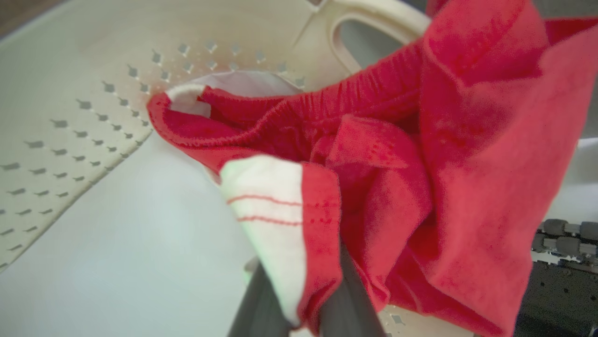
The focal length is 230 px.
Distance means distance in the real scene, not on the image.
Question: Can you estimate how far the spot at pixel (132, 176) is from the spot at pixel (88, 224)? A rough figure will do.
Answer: 4 cm

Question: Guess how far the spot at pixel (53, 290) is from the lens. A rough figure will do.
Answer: 14 cm

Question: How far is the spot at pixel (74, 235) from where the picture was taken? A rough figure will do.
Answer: 15 cm

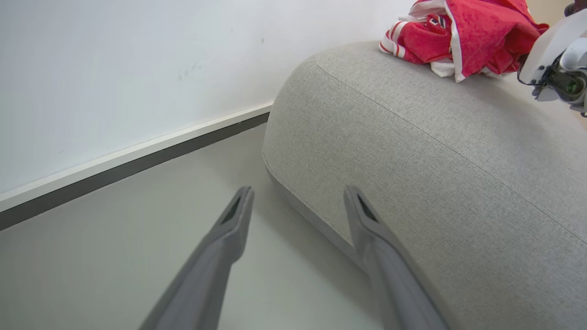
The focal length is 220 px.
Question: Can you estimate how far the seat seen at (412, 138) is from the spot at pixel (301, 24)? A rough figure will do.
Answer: 50 cm

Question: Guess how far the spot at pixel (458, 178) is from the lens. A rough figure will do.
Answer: 26 cm

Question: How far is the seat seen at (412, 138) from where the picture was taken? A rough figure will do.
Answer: 28 cm

